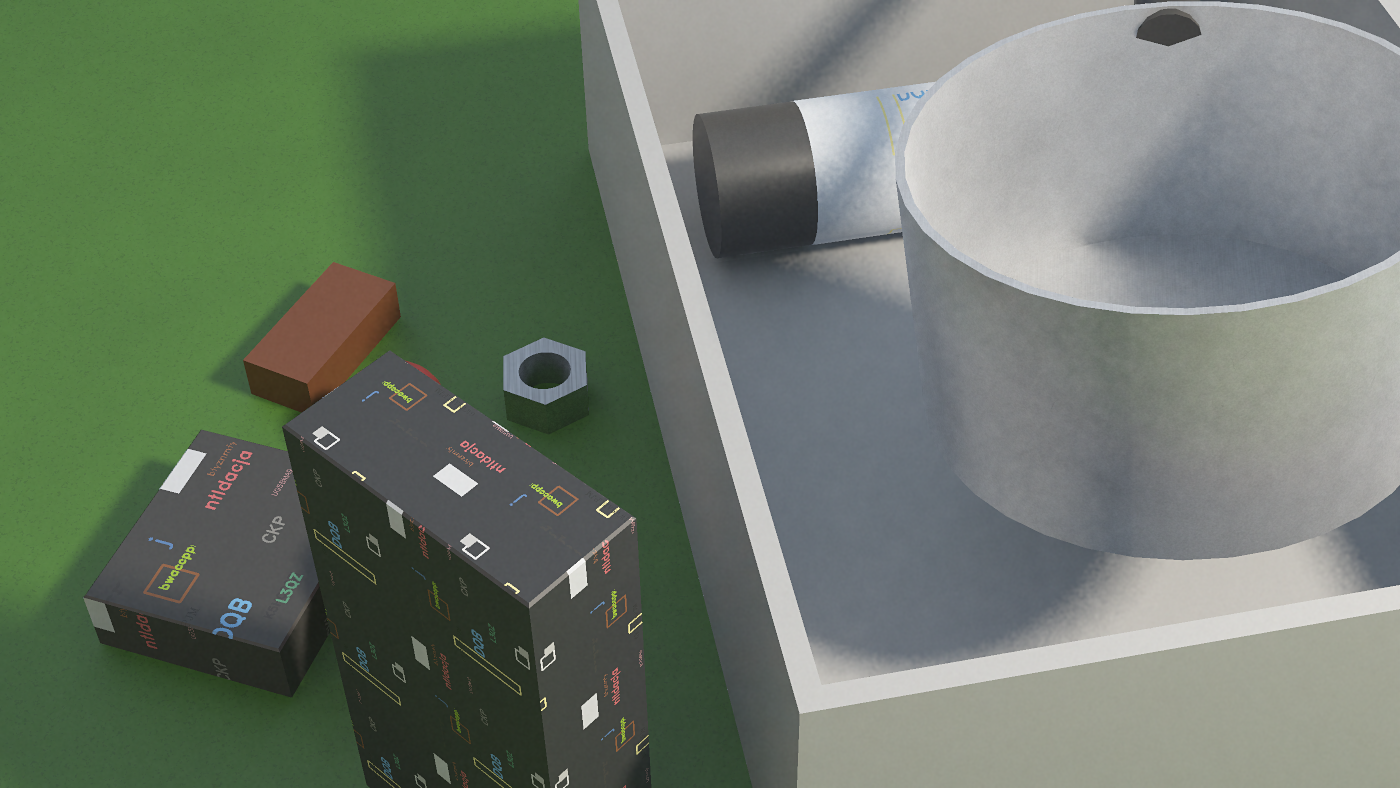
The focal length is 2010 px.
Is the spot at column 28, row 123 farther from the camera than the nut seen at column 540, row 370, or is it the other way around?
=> the spot at column 28, row 123
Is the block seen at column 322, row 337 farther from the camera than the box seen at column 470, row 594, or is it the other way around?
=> the block
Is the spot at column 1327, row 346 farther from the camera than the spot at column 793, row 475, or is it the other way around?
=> the spot at column 793, row 475
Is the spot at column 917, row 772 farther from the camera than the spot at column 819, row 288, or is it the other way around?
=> the spot at column 819, row 288
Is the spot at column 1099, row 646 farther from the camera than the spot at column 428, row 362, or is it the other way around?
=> the spot at column 428, row 362
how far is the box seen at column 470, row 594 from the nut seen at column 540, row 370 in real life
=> around 281 mm
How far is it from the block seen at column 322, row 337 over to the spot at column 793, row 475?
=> around 194 mm
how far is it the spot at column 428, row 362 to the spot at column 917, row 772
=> around 314 mm
